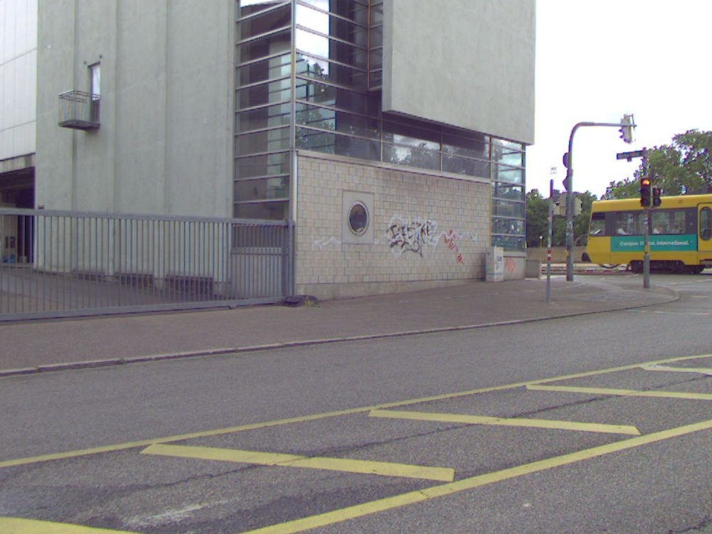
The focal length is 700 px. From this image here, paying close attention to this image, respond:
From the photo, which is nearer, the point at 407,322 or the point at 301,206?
the point at 407,322

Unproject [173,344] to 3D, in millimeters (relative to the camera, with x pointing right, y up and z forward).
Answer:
(-2646, -1085, 9985)

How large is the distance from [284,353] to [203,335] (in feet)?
7.01

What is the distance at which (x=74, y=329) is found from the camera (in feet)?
36.0

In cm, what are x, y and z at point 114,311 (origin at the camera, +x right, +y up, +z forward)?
(-481, -85, 1356)

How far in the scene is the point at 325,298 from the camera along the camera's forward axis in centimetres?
1726

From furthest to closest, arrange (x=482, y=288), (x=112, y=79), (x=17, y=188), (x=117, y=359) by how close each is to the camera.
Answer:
1. (x=17, y=188)
2. (x=112, y=79)
3. (x=482, y=288)
4. (x=117, y=359)

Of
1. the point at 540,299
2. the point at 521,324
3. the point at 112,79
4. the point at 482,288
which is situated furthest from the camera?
the point at 112,79

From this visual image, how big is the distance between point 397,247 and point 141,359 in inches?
498

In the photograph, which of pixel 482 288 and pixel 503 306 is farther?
pixel 482 288

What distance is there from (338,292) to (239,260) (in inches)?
109

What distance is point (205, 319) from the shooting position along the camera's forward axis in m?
12.7

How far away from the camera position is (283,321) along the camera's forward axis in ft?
41.6

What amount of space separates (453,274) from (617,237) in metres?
14.9

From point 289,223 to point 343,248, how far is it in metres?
2.28

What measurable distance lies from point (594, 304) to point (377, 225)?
250 inches

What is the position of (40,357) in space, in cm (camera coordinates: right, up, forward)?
(-411, -113, 885)

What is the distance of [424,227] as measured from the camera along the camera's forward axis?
21815mm

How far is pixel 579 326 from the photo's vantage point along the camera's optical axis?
12.5 metres

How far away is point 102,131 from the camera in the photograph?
23.2 m

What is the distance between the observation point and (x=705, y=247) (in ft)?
105

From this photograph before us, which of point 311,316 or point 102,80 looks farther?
point 102,80

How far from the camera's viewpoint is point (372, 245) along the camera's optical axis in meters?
19.9
